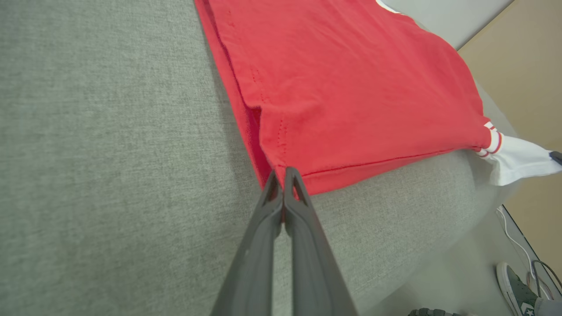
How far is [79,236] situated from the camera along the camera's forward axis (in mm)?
79

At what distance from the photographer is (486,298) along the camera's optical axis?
63.3cm

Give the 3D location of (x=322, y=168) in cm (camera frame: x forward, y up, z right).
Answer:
(14.3, 0.0, 2.7)

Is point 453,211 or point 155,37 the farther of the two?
point 453,211

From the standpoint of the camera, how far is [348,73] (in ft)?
0.646

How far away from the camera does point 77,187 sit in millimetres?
84

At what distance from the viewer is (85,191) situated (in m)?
0.085

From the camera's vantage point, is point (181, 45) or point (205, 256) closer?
point (205, 256)

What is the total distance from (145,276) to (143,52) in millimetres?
119

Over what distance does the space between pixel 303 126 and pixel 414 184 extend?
0.405 feet

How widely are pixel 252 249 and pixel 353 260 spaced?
0.317ft

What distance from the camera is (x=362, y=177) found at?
163mm

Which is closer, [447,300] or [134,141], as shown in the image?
[134,141]

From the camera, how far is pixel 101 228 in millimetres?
83

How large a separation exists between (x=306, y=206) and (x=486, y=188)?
1.102 feet

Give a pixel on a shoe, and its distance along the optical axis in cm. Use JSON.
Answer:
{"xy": [513, 290], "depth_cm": 64.9}

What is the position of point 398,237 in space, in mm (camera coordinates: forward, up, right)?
(165, -54, 91)

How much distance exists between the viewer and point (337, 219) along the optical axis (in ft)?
0.458
